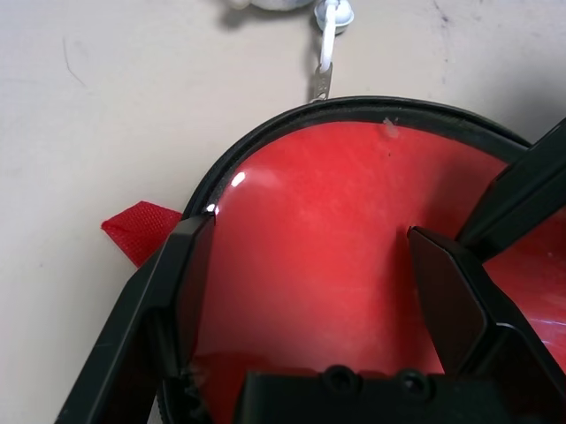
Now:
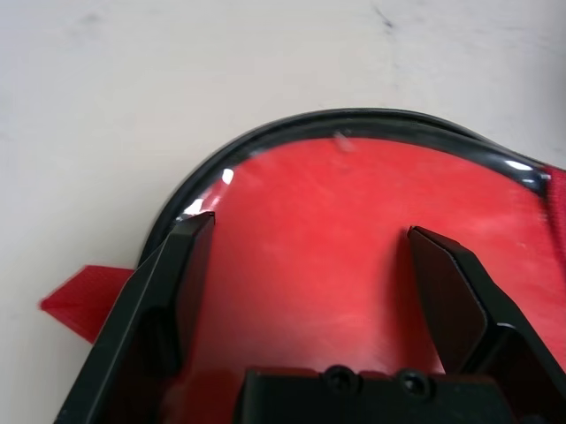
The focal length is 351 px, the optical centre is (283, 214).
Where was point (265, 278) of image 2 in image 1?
[299, 207]
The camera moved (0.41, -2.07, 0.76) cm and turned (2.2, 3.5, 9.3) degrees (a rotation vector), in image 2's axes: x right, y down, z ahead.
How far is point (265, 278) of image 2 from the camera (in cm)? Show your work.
Same point in image 1: (299, 207)
Lens distortion: small
With the camera's turn undone = (299, 207) rotated by (-2.2, -3.5, -9.3) degrees = (277, 220)
Disparity in y = 220 - 278 = -58 px
Pixels from centre = 220 - 214 = 6 px
Depth = (focal length * move down - pixels from centre * move ahead) / disparity = (351 * (-2.07) - 6 * 0.76) / (-58) = (-726.57 - 4.56) / (-58) = -731.13 / (-58) = 12.6 cm
